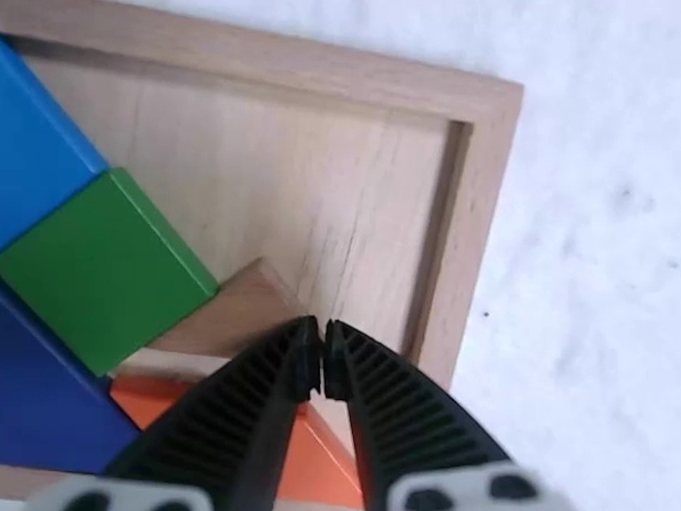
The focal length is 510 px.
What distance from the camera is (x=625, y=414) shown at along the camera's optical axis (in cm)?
13.9

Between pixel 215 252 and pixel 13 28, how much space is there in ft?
0.195

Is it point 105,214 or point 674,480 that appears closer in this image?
point 105,214

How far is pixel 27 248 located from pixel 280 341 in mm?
57

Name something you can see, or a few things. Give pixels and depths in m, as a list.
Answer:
- wooden tray [483,215]: 0.117 m

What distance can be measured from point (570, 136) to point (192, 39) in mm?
86

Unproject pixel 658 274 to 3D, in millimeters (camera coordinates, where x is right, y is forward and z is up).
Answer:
(80, 129, -5)

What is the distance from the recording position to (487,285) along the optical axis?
0.420 ft

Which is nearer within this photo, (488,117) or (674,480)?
(488,117)

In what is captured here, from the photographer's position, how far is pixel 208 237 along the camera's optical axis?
0.395ft

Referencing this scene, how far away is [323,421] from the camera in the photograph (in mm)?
132

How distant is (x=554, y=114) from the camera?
119mm

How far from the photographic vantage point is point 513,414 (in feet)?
0.450

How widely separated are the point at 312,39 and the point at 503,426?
0.108 m

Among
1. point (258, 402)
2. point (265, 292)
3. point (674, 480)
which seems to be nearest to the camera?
point (258, 402)

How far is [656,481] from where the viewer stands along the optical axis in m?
0.145

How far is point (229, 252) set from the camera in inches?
4.79

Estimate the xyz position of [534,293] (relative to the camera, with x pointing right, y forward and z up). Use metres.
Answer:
(0.049, 0.129, -0.009)
